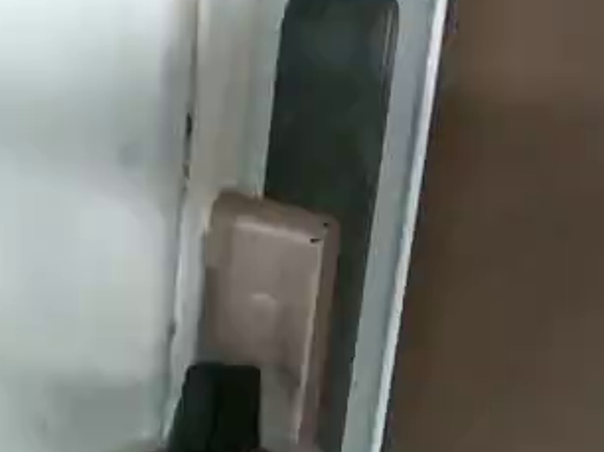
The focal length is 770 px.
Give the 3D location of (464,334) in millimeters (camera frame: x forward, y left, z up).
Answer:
(330, -68, -44)

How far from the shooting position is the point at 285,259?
0.468 feet

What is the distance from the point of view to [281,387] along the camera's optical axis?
0.492ft

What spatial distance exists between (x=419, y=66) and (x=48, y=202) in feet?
0.522

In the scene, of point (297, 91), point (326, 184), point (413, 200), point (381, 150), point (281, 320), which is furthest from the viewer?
point (413, 200)

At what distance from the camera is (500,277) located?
0.319 m

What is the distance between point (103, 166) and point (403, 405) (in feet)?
0.806

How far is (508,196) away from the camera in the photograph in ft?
1.020

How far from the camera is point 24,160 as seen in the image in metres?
0.136

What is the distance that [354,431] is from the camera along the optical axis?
27.4cm

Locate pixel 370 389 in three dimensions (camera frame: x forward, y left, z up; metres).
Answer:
(0.283, -0.024, -0.058)

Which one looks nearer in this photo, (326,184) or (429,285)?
(326,184)

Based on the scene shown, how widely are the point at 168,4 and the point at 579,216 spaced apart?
223mm

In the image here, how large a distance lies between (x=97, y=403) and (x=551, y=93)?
21.8 cm

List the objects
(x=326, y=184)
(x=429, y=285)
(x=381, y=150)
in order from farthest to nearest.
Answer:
1. (x=429, y=285)
2. (x=381, y=150)
3. (x=326, y=184)

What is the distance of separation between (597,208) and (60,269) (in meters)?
0.223

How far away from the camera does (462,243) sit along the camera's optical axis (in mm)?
323

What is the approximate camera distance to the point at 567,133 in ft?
0.972

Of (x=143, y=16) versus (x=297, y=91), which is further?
(x=297, y=91)

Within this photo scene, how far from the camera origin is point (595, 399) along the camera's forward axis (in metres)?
0.313

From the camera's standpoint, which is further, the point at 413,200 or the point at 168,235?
the point at 413,200

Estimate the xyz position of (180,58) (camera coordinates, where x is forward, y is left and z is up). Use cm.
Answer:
(12.5, 2.0, 2.8)

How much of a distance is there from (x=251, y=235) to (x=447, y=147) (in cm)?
19.1
